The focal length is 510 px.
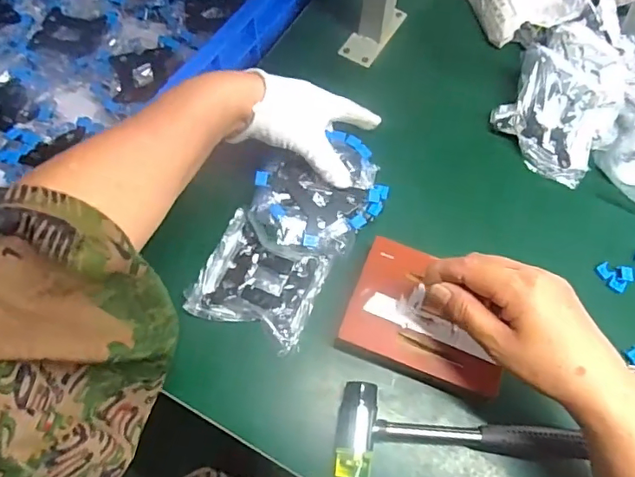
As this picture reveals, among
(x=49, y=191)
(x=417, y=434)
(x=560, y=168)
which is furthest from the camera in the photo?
(x=560, y=168)

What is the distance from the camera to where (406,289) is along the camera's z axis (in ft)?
1.459

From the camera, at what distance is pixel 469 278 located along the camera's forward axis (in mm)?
358

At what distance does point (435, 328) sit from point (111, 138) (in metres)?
0.292

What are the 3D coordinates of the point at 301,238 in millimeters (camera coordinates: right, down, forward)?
(-14, -1, 467)

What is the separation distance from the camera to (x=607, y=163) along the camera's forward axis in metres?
0.523

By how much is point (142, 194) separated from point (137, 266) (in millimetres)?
59

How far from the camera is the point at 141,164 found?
1.196 ft

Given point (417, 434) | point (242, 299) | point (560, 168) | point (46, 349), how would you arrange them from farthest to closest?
1. point (560, 168)
2. point (242, 299)
3. point (417, 434)
4. point (46, 349)

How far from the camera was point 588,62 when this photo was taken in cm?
52.8

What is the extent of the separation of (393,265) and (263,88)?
0.188 meters

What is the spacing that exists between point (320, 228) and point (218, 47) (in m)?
0.219

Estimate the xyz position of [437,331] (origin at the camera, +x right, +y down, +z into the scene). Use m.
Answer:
(0.102, 0.079, 0.431)

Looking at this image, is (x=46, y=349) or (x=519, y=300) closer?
(x=46, y=349)

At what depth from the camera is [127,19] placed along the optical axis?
2.148 feet

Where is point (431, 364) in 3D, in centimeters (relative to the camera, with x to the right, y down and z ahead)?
(9.5, 10.3, 41.8)

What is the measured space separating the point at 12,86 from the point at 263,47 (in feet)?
0.921

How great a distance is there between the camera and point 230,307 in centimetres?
46.2

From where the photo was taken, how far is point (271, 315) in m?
0.459

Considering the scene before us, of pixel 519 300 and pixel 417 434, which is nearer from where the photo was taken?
pixel 519 300

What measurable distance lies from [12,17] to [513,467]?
2.404ft

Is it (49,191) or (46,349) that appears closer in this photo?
(46,349)

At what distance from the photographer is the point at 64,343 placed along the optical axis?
293 millimetres
